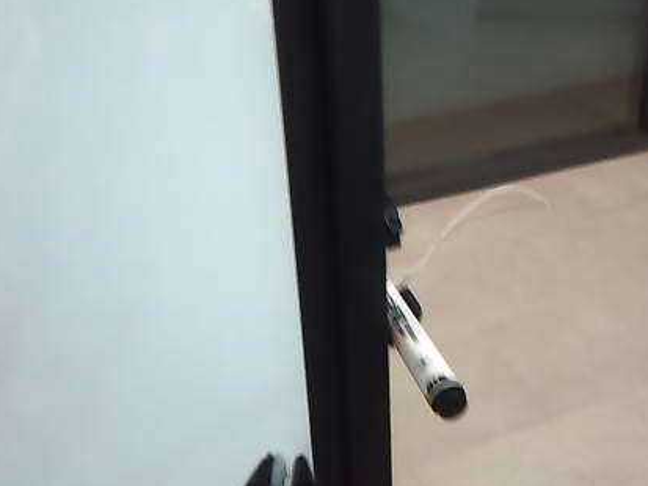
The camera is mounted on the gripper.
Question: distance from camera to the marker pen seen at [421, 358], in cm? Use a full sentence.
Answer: The range from the camera to the marker pen seen at [421, 358] is 30.4 cm.

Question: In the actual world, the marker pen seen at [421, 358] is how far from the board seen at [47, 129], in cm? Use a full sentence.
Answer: The 3D distance between the marker pen seen at [421, 358] and the board seen at [47, 129] comes to 17.2 cm.

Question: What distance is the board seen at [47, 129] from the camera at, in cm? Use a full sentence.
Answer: The distance from the camera to the board seen at [47, 129] is 24.9 cm.

